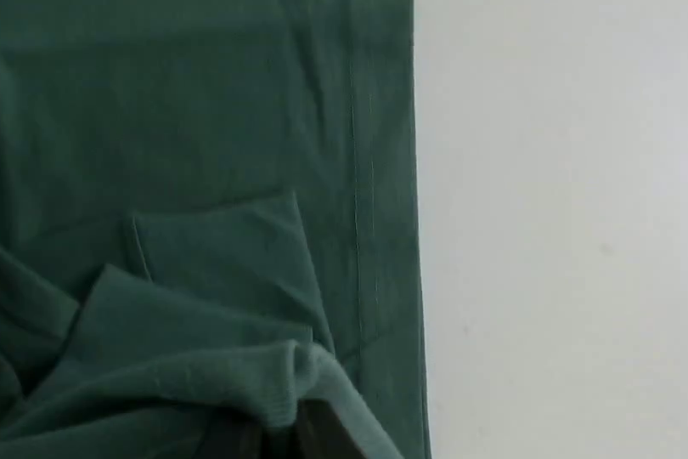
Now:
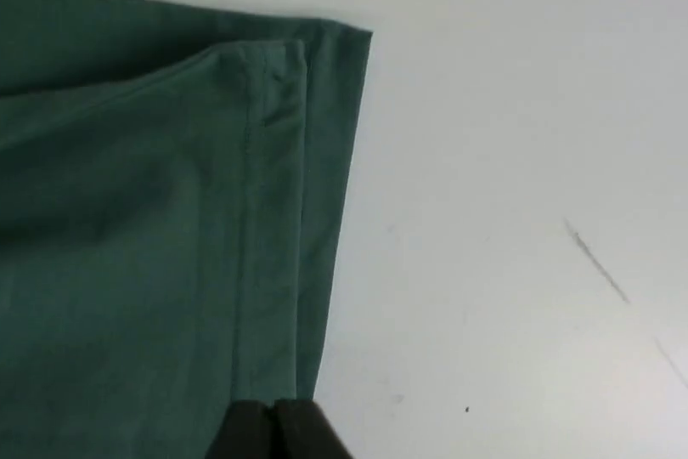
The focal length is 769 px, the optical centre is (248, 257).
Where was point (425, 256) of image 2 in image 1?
out of view
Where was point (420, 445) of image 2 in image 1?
out of view
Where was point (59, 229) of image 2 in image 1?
out of view
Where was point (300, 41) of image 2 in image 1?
out of view
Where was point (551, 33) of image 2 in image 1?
out of view
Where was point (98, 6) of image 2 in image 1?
out of view
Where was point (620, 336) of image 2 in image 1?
out of view
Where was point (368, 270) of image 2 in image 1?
out of view
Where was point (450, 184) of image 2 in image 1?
out of view
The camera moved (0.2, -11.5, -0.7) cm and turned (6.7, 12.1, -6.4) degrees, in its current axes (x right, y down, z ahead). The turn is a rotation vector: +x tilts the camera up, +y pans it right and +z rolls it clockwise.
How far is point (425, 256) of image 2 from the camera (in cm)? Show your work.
Match in image 1: out of view, so can't triangulate
Estimated depth: about 29.5 cm
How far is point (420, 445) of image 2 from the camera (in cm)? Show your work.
Match in image 1: out of view, so can't triangulate
Estimated depth: about 29.2 cm
